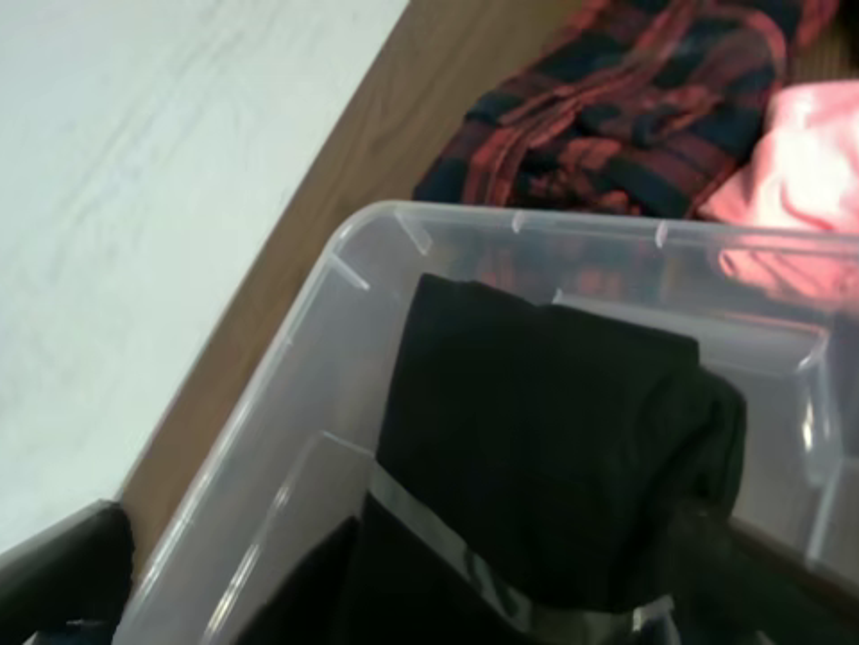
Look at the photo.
In the picture from the camera on the wrist, what's the up/down difference between the pink garment seen at <849, 172> and the gripper's direction line in inches? Use signs: + is up.
0.8
What forward distance along the approach axis separates the fingertips from the container seen at <816, 312> in inches?
3.4
Looking at this frame, should the TCP go left to align with the pink garment seen at <849, 172>? (yes/no)
No
